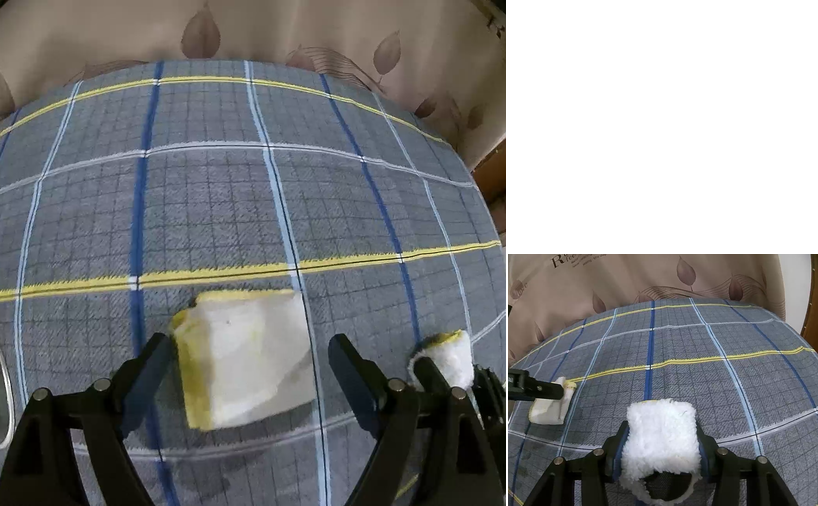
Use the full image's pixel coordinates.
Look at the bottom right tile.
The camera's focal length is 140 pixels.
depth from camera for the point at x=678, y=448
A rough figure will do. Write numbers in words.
nine centimetres
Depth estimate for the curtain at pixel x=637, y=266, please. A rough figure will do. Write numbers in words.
twenty-nine centimetres
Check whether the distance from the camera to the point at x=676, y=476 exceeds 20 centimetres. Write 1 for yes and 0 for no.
0
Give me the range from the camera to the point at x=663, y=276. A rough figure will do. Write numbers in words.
thirty-two centimetres
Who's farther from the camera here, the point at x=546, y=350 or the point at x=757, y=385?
the point at x=546, y=350
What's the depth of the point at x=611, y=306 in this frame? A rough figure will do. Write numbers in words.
thirty-six centimetres
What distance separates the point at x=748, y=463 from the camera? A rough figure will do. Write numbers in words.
six centimetres
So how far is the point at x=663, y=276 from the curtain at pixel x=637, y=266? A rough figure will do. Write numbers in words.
eight centimetres
